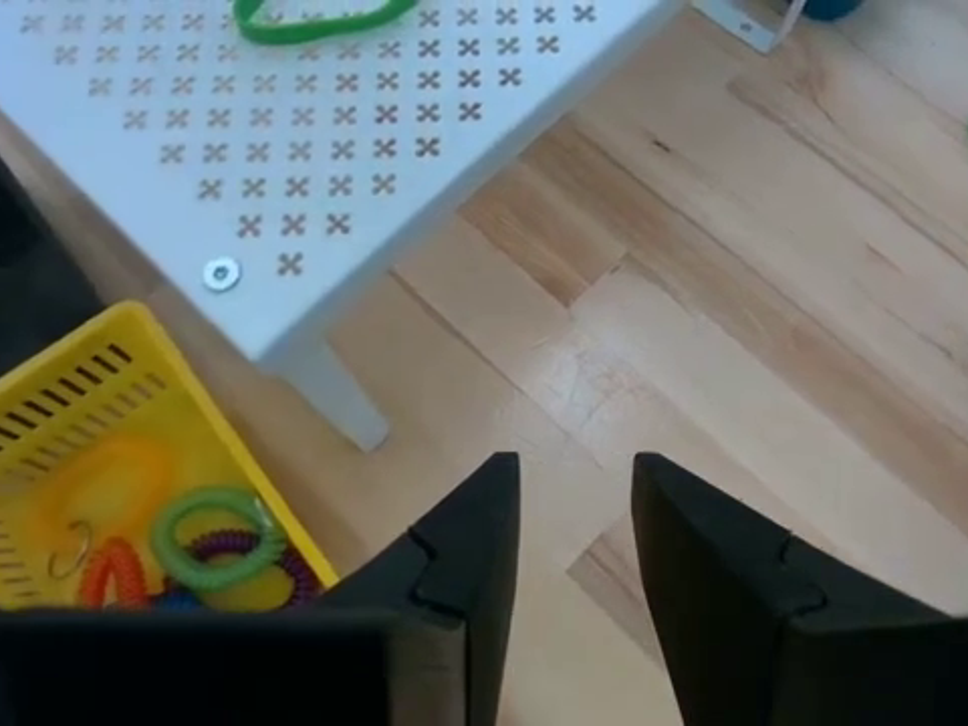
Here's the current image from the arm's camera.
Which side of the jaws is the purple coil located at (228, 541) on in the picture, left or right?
left
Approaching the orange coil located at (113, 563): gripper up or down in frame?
down
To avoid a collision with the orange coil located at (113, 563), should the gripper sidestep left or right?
right
